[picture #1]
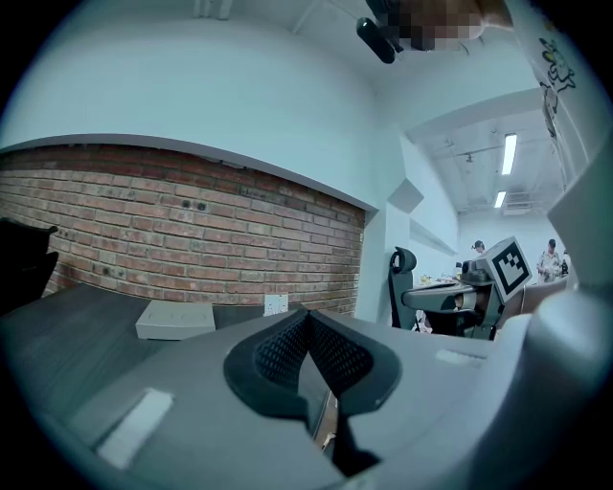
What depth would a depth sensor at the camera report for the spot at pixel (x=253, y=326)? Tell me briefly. 3.1 inches or so.
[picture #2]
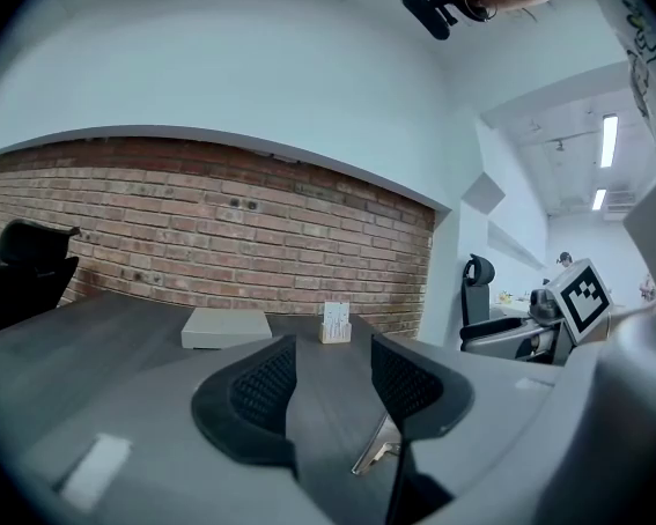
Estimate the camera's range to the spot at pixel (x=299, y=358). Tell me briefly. Depth: 17.6 inches.
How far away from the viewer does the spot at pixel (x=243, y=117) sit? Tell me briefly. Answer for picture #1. 19.3 inches.
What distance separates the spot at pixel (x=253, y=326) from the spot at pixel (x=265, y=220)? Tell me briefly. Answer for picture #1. It comes to 26.2 inches.
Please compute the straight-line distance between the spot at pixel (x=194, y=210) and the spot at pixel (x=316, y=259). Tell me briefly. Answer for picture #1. Just about 26.8 inches.
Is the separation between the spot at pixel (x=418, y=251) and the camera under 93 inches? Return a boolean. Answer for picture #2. true
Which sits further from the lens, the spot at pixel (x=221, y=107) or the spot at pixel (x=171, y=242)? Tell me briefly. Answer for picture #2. The spot at pixel (x=171, y=242) is further.
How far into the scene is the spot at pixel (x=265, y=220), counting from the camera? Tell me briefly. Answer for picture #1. About 27.5 inches from the camera.
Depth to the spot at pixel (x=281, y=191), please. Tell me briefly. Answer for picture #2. The depth is 27.1 inches.
